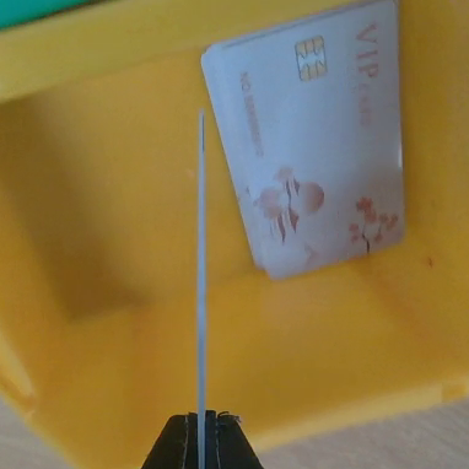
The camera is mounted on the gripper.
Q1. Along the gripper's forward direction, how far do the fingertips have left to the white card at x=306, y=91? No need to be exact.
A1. 9 cm

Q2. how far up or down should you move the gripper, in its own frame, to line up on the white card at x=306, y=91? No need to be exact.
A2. Up by 6 cm

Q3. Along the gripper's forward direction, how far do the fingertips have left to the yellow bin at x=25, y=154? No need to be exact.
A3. 9 cm

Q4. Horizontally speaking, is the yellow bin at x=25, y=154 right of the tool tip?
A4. No

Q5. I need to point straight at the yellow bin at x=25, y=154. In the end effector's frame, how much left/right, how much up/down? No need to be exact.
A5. Left by 6 cm; up by 4 cm

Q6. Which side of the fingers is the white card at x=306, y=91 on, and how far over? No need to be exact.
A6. Right by 3 cm

